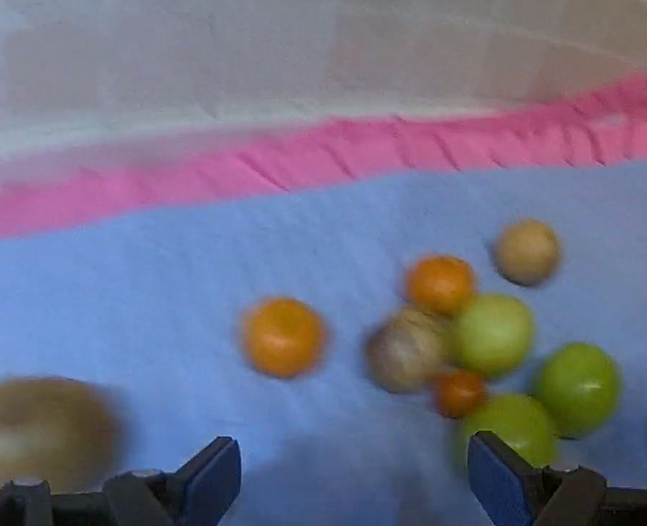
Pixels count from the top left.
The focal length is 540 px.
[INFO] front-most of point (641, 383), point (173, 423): point (173, 423)
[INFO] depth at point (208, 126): 37.7 centimetres
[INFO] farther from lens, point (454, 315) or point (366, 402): point (454, 315)
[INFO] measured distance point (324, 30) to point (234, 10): 7.1 centimetres
